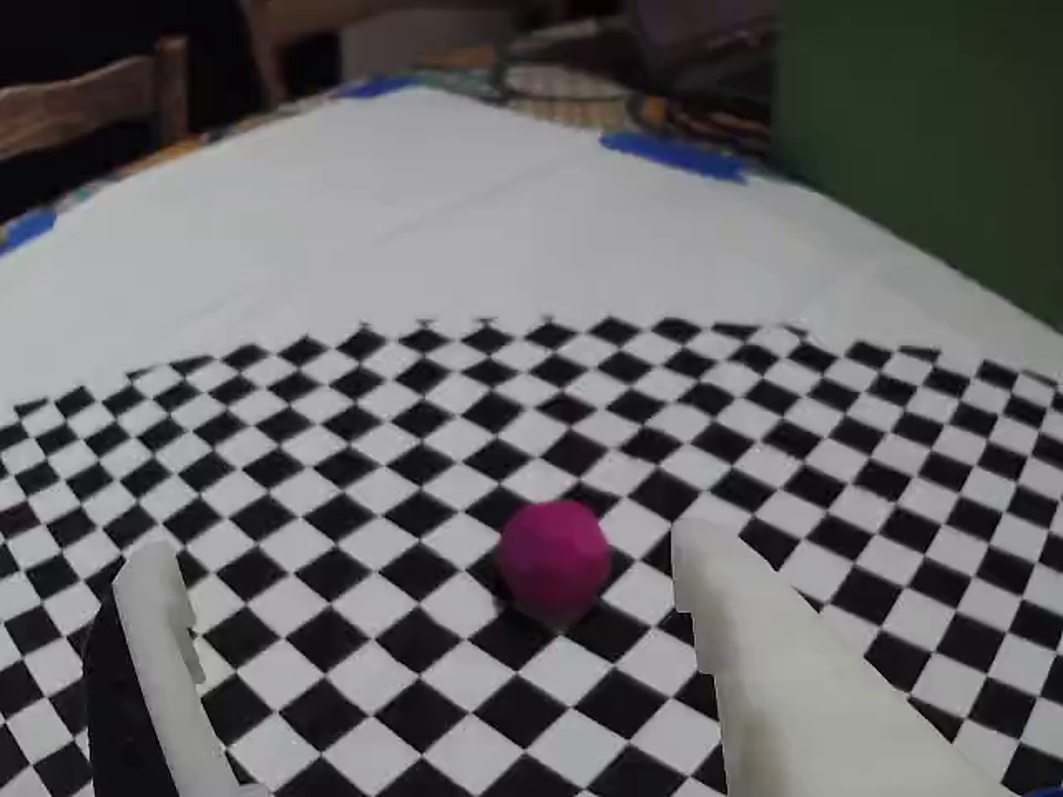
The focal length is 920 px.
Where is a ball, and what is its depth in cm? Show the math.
Position in the image: (557, 557)
Edges: (519, 610), (587, 508)
Size in the image = √((587 − 519)² + (610 − 508)²) = 123 px
Real size ≈ 3.7 cm
Distance from the camera = focal length × real size / size in the image = 920 × 3.7 / 123 = 27.7 cm
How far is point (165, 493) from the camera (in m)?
0.31
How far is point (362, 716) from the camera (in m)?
0.23
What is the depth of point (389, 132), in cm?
64.5
